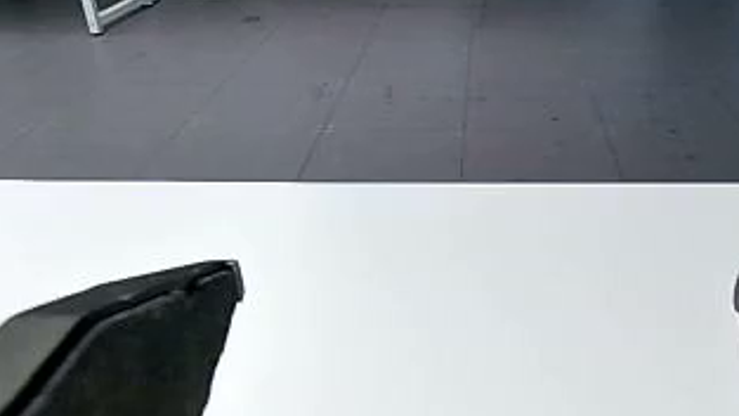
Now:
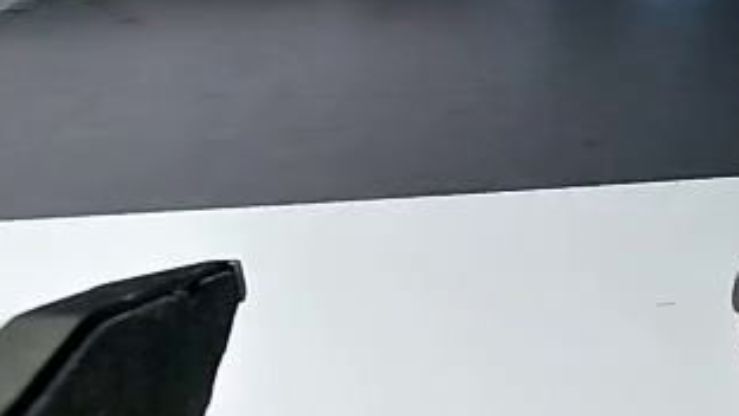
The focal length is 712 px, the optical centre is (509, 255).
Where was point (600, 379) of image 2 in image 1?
[719, 360]
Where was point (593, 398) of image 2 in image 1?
[712, 377]
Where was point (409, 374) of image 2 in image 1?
[528, 339]
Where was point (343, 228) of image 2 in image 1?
[464, 202]
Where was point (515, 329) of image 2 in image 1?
[632, 306]
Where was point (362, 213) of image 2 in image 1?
[482, 190]
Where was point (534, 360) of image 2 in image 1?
[652, 336]
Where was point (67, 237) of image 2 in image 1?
[214, 195]
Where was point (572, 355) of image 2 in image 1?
[690, 335]
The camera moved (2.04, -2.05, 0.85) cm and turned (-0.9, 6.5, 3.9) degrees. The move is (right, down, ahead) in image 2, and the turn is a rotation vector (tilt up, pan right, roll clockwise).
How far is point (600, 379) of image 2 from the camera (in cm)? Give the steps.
Same point in image 1: (719, 360)
Lens distortion: small
Corrected for the turn = (719, 360) rotated by (0.9, -6.5, -3.9) degrees = (639, 335)
Shift in y = 335 - 379 = -44 px
Pixels from centre = 335 - 255 = 80 px
Depth = (focal length · move down - pixels from centre · move ahead) / shift = (712 · (-2.05) - 80 · 0.85) / (-44) = (-1459.6 - 68) / (-44) = -1527.6 / (-44) = 34.7 cm
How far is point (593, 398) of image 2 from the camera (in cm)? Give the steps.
Same point in image 1: (712, 377)
Lens distortion: small
Corrected for the turn = (712, 377) rotated by (0.9, -6.5, -3.9) degrees = (634, 352)
Shift in y = 352 - 398 = -46 px
Pixels from centre = 352 - 255 = 97 px
Depth = (focal length · move down - pixels from centre · move ahead) / shift = (712 · (-2.05) - 97 · 0.85) / (-46) = (-1459.6 - 82.45) / (-46) = -1542.05 / (-46) = 33.5 cm
